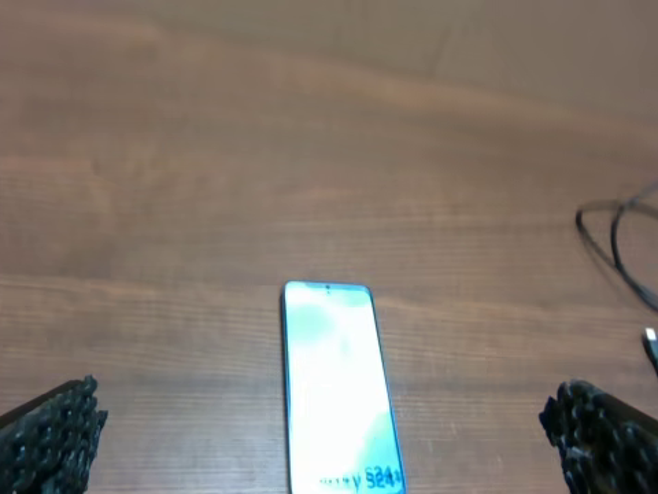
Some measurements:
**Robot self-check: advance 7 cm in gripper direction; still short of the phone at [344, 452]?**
yes

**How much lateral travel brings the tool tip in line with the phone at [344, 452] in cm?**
2.3 cm to the right

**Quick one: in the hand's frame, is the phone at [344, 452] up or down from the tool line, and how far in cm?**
17.8 cm down

